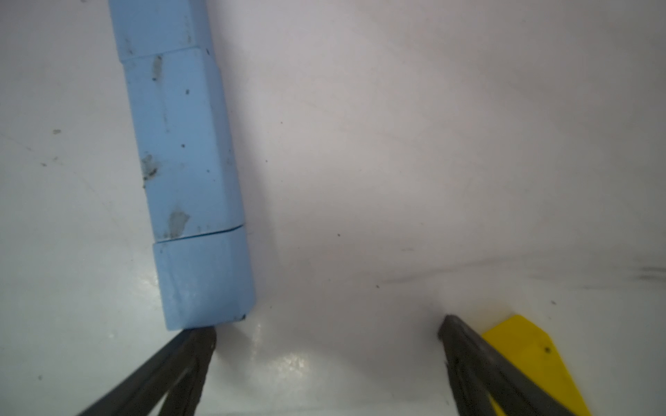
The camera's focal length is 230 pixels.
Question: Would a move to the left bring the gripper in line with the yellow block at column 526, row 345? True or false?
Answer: false

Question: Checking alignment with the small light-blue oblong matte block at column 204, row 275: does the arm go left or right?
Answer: left

